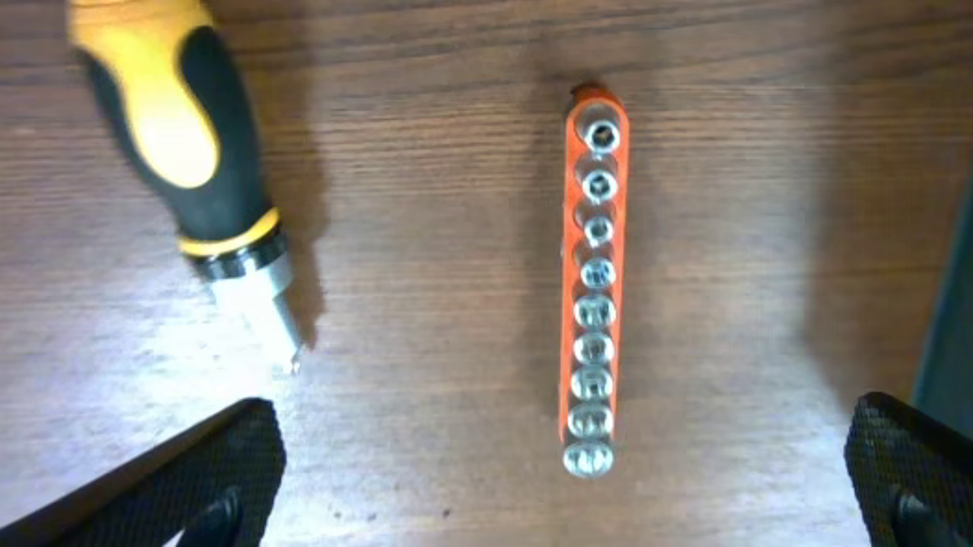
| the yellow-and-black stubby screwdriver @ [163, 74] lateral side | left |
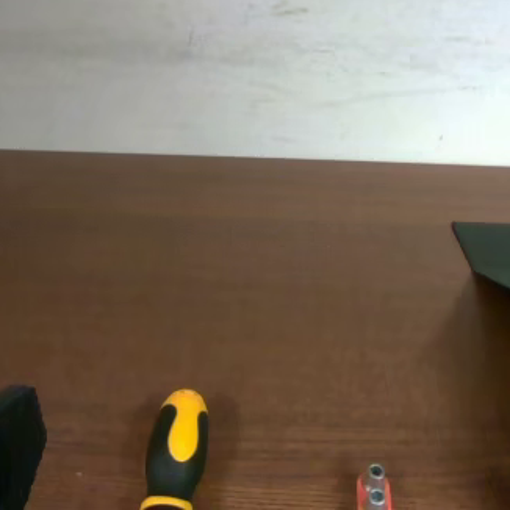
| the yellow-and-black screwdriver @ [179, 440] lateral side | left |
